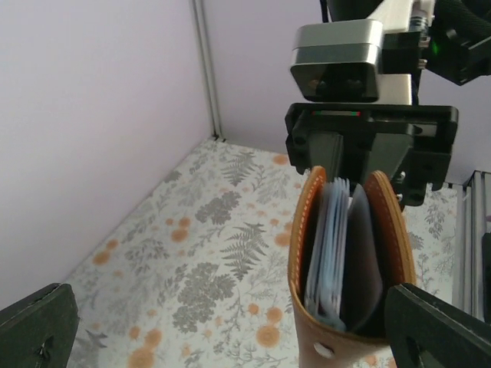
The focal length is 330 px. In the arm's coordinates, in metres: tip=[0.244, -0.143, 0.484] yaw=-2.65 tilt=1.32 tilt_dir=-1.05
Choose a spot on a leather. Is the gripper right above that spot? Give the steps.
Leather: at (349, 346)
Spot straight below the gripper: below the image
Offset right in the image ~ 0.036 m
Offset up in the image ~ -0.001 m
Image right, in the arm's axes = (cos(yaw), sin(yaw)) = (cos(-2.65), sin(-2.65)) = (-0.882, -0.472)
Image up, in the arm's axes = (-sin(yaw), cos(yaw)) = (0.472, -0.882)
Move = offset right * image right + offset up * image up = 0.036 * (-0.882, -0.472) + (-0.001) * (0.472, -0.882) = (-0.032, -0.016) m
Goal = tip + move = (0.244, -0.143) + (-0.032, -0.016) = (0.212, -0.159) m
Distance to move = sqrt((-0.032)**2 + (-0.016)**2) = 0.036 m
Lined up (within 0.02 m)? 0.036 >= 0.02, so no
